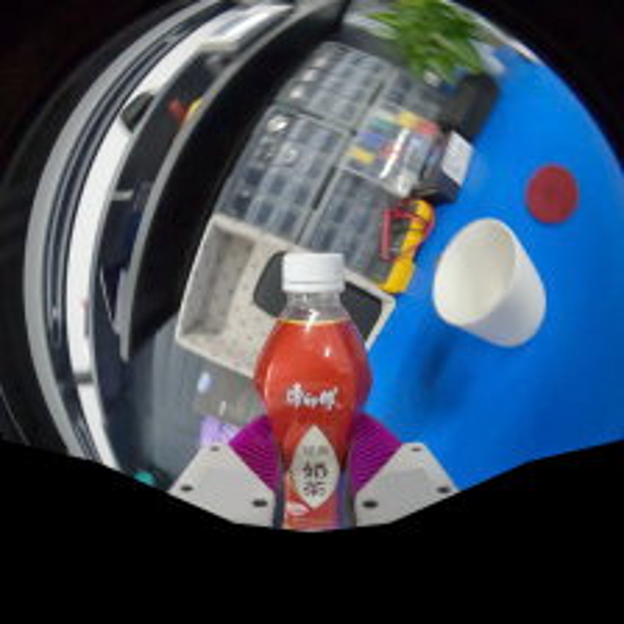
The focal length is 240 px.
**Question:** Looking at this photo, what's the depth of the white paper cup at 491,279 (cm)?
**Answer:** about 17.7 centimeters

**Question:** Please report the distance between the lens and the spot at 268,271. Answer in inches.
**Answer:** about 15.3 inches

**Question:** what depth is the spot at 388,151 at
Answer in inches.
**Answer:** about 14.4 inches

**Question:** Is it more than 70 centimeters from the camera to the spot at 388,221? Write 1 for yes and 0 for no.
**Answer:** 0

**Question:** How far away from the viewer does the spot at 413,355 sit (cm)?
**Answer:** about 31.2 centimeters

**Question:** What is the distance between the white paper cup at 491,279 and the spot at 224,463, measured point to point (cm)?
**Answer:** about 23.9 centimeters

